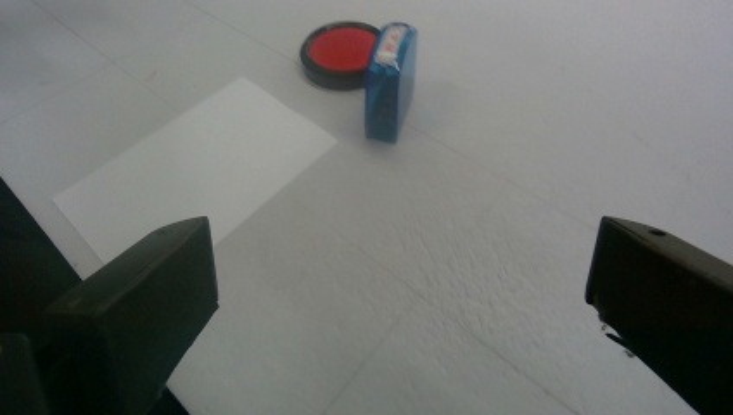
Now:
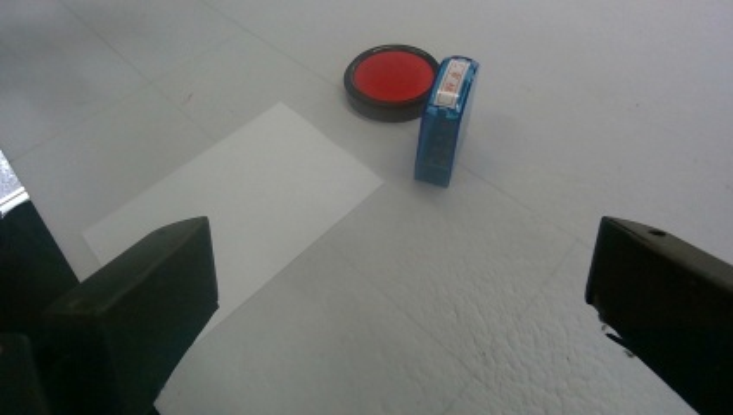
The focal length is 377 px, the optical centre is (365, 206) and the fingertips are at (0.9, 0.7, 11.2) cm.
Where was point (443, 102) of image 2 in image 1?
[383, 60]
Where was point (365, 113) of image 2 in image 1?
[320, 82]
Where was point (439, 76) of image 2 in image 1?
[380, 40]
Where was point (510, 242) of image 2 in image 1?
[451, 187]
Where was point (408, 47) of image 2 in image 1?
[358, 23]
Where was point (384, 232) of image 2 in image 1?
[339, 183]
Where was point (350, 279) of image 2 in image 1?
[308, 224]
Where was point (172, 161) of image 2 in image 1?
[137, 132]
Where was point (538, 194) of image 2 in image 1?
[475, 146]
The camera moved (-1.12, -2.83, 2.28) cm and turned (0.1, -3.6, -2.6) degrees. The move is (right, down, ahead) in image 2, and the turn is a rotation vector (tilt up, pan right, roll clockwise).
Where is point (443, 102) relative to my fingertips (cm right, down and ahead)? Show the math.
Match in image 1: (383, 60)
Lens distortion: small
With the camera's turn undone = (383, 60) rotated by (-0.1, 3.6, 2.6) degrees = (413, 61)
Disparity in y = 61 − 102 = -41 px
Pixels from centre = 61 − 206 = -145 px
Depth = (focal length × move down − pixels from centre × move ahead) / disparity = (377 × (-2.83) − (-145) × 2.28) / (-41) = (-1066.91 − (-330.6)) / (-41) = -736.31 / (-41) = 18.0 cm
Right of the camera = (x − centre x) × depth / focal length = (443 − 365) × 18.0 / 377 = 3.7 cm
Down from the camera = (y − centre y) × depth / focal length = (102 − 206) × 18.0 / 377 = -5.0 cm
Offset = (right, down, depth) − fingertips = (3.7, -5.0, 18.0) − (0.9, 0.7, 11.2) = (2.8, -5.7, 6.8) cm
Would the fingertips close on that exact spot? no
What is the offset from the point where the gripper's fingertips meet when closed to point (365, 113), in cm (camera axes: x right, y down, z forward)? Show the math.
Match in image 1: (320, 82)
Lens distortion: small
With the camera's turn undone = (320, 82) rotated by (-0.1, 3.6, 2.6) degrees = (349, 82)
Disparity in y = 82 − 113 = -31 px
Pixels from centre = 82 − 206 = -124 px
Depth = (focal length × move down − pixels from centre × move ahead) / disparity = (377 × (-2.83) − (-124) × 2.28) / (-31) = (-1066.91 − (-282.72)) / (-31) = -784.19 / (-31) = 25.3 cm
Right of the camera = (x − centre x) × depth / focal length = (365 − 365) × 25.3 / 377 = 0.0 cm
Down from the camera = (y − centre y) × depth / focal length = (113 − 206) × 25.3 / 377 = -6.2 cm
Offset = (right, down, depth) − fingertips = (0.0, -6.2, 25.3) − (0.9, 0.7, 11.2) = (-0.9, -6.9, 14.1) cm
Would the fingertips close on that exact spot? no
